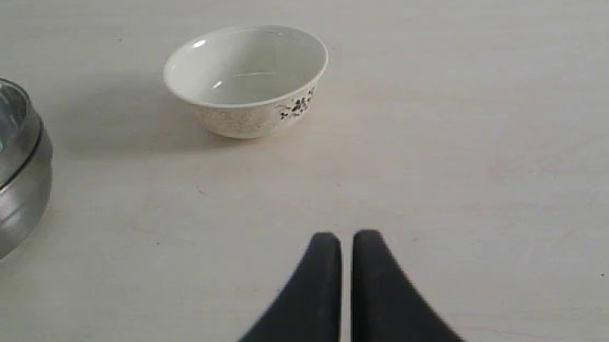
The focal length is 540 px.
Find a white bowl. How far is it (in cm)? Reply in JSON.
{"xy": [249, 79], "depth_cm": 47.3}
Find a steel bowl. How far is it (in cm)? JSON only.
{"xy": [20, 123], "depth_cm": 32.9}
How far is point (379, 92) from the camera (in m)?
0.477
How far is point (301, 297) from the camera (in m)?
0.087
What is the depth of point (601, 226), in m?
0.347
